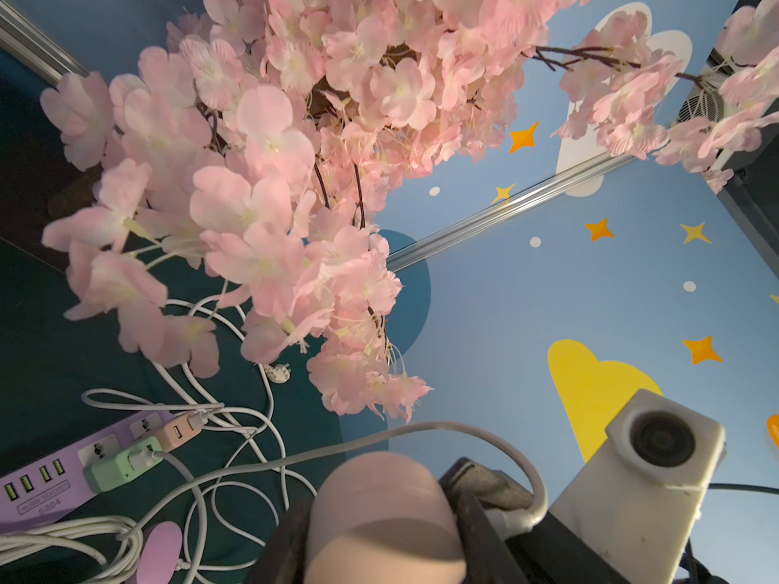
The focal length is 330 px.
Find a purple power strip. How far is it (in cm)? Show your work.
Position in the image: (27, 499)
Opposite edges: (60, 450), (84, 502)
Span in pixels = √((84 − 60)² + (502 − 450)²) = 57 px
Real span ≈ 4.6 cm
Distance = focal length × real span / span in pixels = 330 × 4.6 / 57 = 26.6 cm
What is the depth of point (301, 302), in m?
0.146
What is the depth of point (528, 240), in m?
0.786
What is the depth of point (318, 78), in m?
0.252
